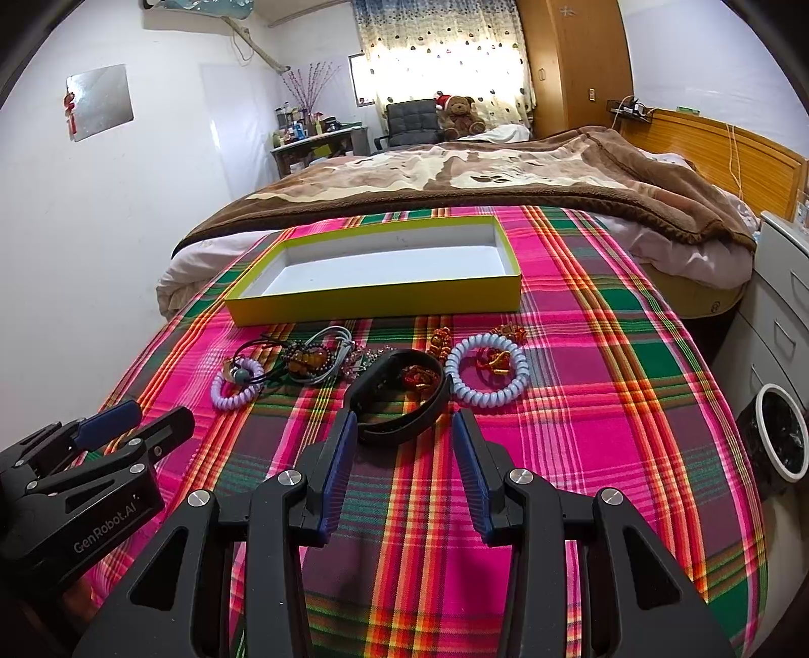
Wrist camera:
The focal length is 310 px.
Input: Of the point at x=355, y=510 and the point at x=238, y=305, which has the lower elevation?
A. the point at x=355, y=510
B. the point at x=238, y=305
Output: A
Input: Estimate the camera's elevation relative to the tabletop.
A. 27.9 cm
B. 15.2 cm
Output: B
